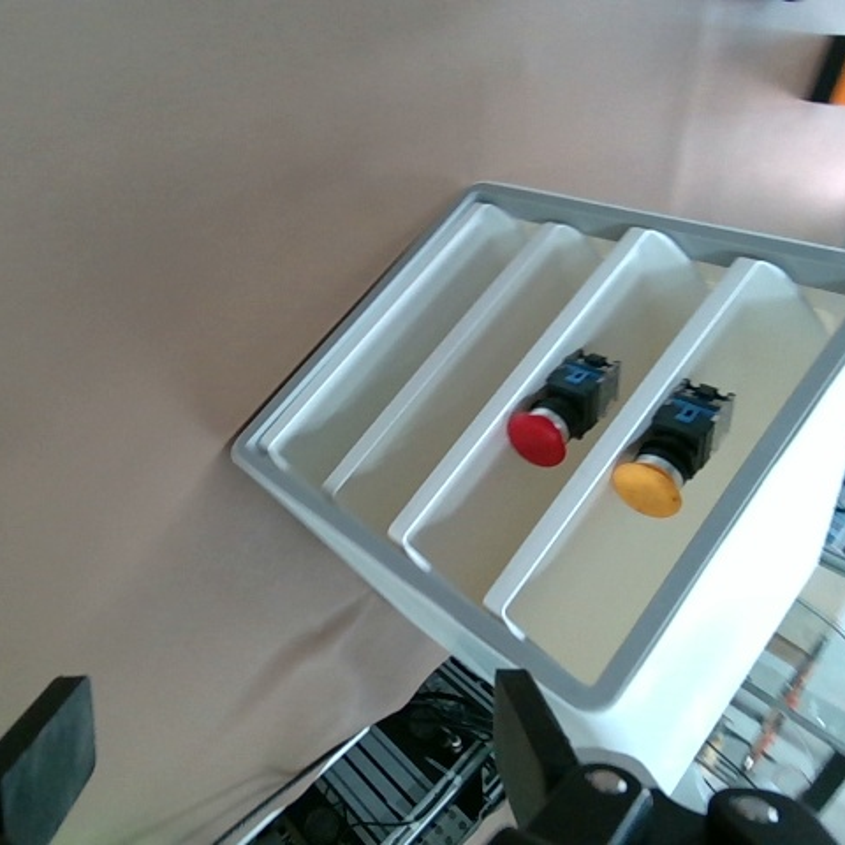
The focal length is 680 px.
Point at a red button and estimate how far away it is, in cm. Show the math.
Location: (536, 439)
Opposite edges: (513, 414), (560, 461)
Size in the image = sqrt((560 - 513)**2 + (461 - 414)**2) = 66 px
Physical size ~ 3.8 cm
Depth = focal length * physical size / size in the image = 680 * 3.8 / 66 = 39.2 cm
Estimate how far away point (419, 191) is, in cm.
49.5
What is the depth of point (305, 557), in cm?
58.7
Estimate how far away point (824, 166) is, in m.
1.05
